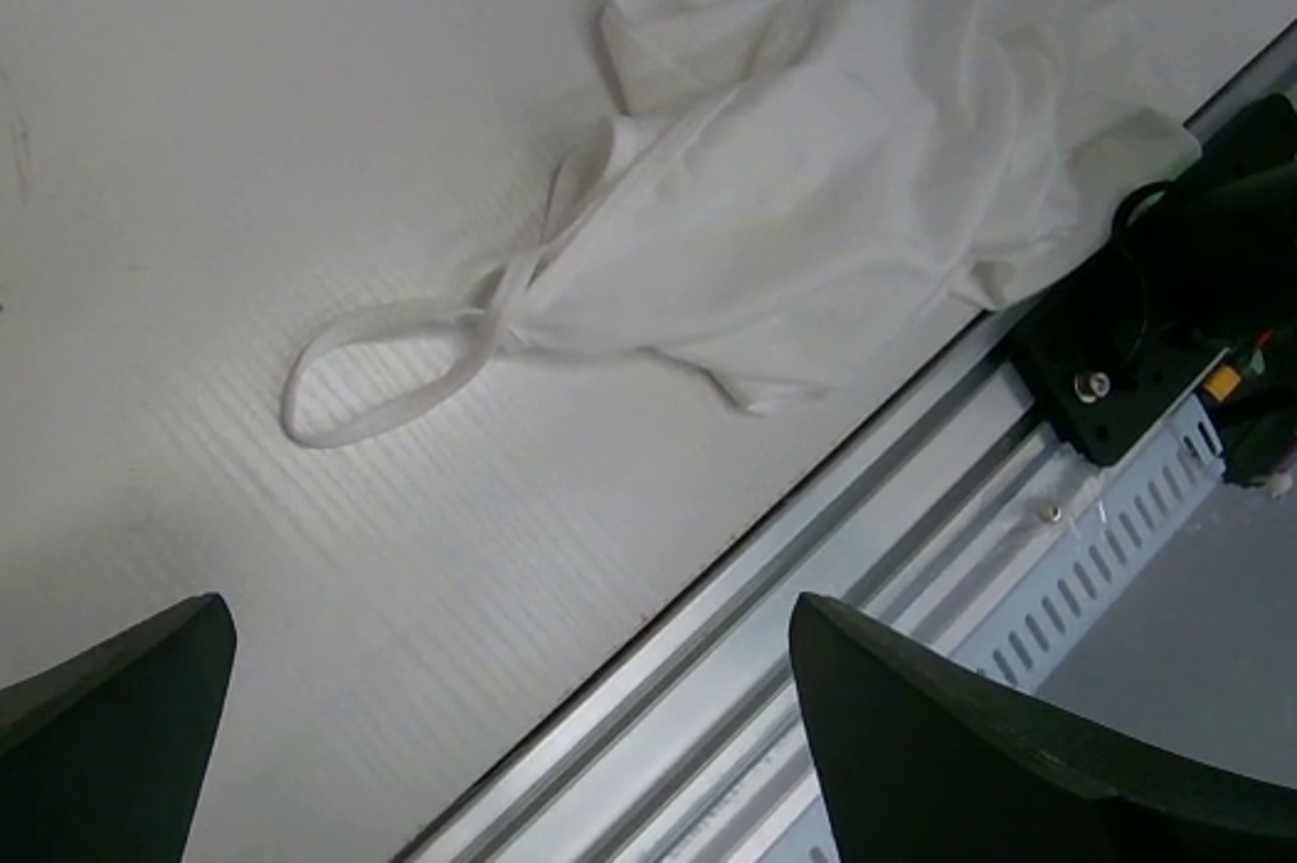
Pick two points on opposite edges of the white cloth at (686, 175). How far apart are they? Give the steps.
Actual size: about 14.7 cm
Opposite edges: (606, 9), (791, 393)
Apparent size = sqrt((791 - 606)^2 + (393 - 9)^2) = 426 px
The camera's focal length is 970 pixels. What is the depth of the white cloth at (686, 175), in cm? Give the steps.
Distance from the camera = focal length * actual size / apparent size = 970 * 14.7 / 426 = 33.5 cm
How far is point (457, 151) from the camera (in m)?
0.317
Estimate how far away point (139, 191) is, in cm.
28.6
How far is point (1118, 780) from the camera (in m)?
0.078
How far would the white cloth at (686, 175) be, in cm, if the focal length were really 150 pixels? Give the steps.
Distance from the camera = focal length * actual size / apparent size = 150 * 14.7 / 426 = 5.2 cm
